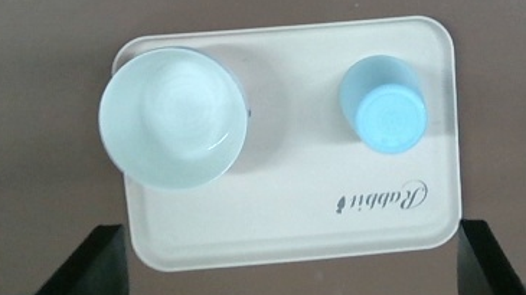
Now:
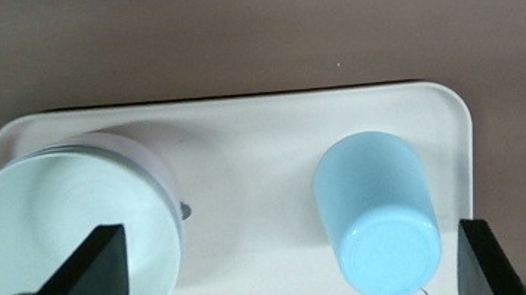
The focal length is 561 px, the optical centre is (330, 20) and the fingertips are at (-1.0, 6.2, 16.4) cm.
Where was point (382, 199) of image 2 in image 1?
[385, 82]
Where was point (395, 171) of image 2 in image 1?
[396, 71]
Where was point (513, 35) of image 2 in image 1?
out of view
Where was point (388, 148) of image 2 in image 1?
[392, 63]
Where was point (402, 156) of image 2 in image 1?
[402, 67]
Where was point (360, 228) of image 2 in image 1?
[370, 98]
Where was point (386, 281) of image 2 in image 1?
[389, 138]
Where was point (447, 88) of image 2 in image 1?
[434, 20]
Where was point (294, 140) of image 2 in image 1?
[326, 60]
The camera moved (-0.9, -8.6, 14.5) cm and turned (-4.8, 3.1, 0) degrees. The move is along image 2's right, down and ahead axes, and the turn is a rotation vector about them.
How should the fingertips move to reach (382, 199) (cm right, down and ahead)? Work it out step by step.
In image 1: (385, 82)
Lens distortion: small
With the camera's turn undone = (385, 82) rotated by (4.8, -3.1, 0) degrees = (354, 35)
Parallax in y = 35 - 199 = -164 px
Pixels from centre = 35 - 20 = 15 px
Depth = (focal length · move down - pixels from centre · move ahead) / parallax = (561 · (-8.6) - 15 · 14.5) / (-164) = (-4824.6 - 217.5) / (-164) = -5042.1 / (-164) = 30.7 cm
Right of the camera = (x - centre x) · depth / focal length = (382 - 330) · 30.7 / 561 = 2.8 cm
Down from the camera = (y - centre y) · depth / focal length = (199 - 20) · 30.7 / 561 = 9.8 cm
From the fingertips = (right, down, depth) - fingertips = (2.8, 9.8, 30.7) - (-1.0, 6.2, 16.4) = (3.8, 3.6, 14.3) cm
Would the fingertips close on that exact spot? no
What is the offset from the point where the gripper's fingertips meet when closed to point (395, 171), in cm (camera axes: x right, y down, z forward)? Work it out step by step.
In image 1: (396, 71)
Lens distortion: small
With the camera's turn undone = (396, 71) rotated by (4.8, -3.1, 0) degrees = (365, 24)
Parallax in y = 24 - 171 = -147 px
Pixels from centre = 24 - 20 = 4 px
Depth = (focal length · move down - pixels from centre · move ahead) / parallax = (561 · (-8.6) - 4 · 14.5) / (-147) = (-4824.6 - 58) / (-147) = -4882.6 / (-147) = 33.2 cm
Right of the camera = (x - centre x) · depth / focal length = (395 - 330) · 33.2 / 561 = 3.8 cm
Down from the camera = (y - centre y) · depth / focal length = (171 - 20) · 33.2 / 561 = 8.9 cm
From the fingertips = (right, down, depth) - fingertips = (3.8, 8.9, 33.2) - (-1.0, 6.2, 16.4) = (4.8, 2.7, 16.8) cm
Would the fingertips close on that exact spot? no
